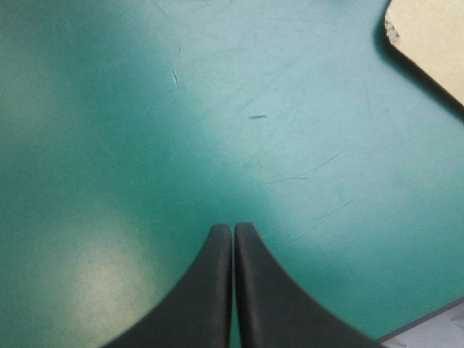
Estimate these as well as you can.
In the gripper frame, how far must I translate up or down so I'm aligned with the spot at <428, 37>?
=> Up 6.3 cm.
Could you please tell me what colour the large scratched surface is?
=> The large scratched surface is green.
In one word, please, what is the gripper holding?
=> Nothing.
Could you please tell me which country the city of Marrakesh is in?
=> Marrakesh is in Morocco.
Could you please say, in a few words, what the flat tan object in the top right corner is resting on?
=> On the scratched tabletop.
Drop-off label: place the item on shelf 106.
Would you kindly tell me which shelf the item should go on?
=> The item should go on shelf 106.
How far must I push the gripper forward so the fingertips line up with the spot at <428, 37>?
=> Roughly 10.0 cm.
